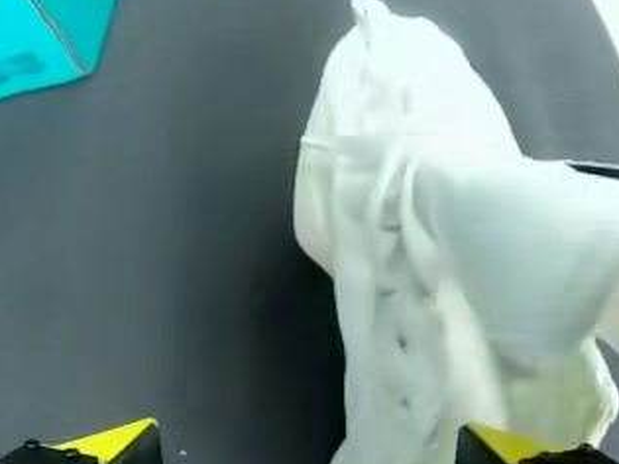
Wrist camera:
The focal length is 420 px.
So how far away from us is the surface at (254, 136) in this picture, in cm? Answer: roughly 21.2 cm
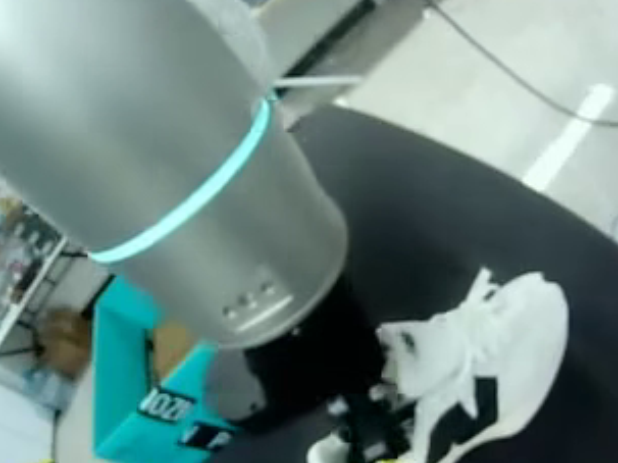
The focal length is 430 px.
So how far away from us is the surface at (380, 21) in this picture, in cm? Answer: roughly 301.2 cm
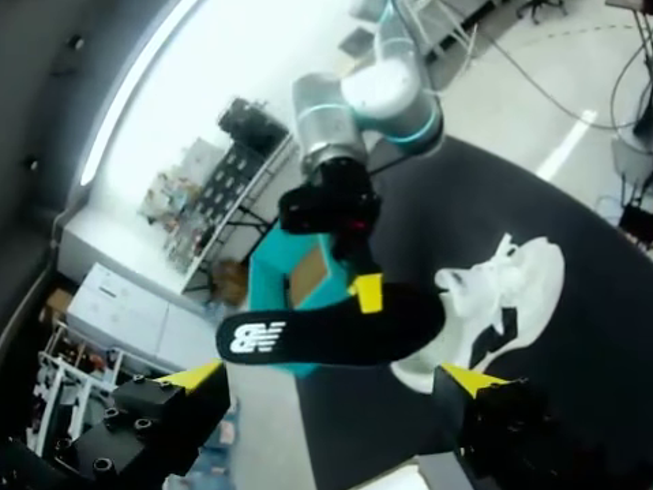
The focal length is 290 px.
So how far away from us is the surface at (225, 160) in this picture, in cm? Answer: roughly 266.6 cm
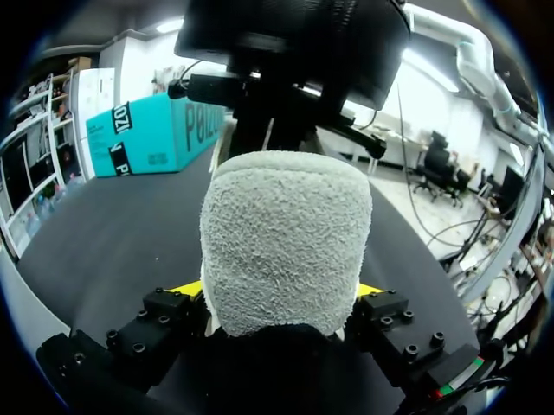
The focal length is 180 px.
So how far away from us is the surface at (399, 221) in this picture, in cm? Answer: roughly 24.1 cm
